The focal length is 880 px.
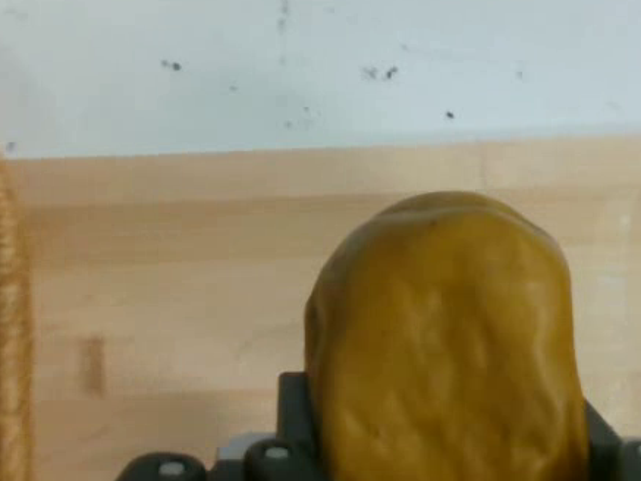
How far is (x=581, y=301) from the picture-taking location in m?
0.331

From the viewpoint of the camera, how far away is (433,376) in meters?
0.142

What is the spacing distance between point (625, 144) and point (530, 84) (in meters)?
0.044

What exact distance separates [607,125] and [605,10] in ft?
0.174

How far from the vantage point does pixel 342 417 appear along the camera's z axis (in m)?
0.141

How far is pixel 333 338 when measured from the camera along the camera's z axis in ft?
0.484

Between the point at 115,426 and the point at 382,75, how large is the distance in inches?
6.82

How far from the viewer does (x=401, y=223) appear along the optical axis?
154mm

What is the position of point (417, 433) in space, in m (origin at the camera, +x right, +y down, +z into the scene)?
(0.015, 0.030, 0.140)

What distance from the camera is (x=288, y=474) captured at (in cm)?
12.5

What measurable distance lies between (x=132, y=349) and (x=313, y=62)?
13.8 cm

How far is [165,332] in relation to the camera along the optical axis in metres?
0.317

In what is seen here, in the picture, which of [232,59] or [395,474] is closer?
[395,474]

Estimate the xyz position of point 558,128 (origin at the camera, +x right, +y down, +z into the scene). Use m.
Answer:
(0.094, -0.044, 0.360)

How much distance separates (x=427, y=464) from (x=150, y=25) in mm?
271

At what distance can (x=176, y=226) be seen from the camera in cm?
33.0

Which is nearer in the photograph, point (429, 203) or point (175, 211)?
point (429, 203)

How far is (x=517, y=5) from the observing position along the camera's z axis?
0.378 m

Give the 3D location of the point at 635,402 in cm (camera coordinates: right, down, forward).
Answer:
(11.1, 5.7, 32.1)

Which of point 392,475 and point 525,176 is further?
point 525,176

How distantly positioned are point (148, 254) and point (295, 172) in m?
0.065
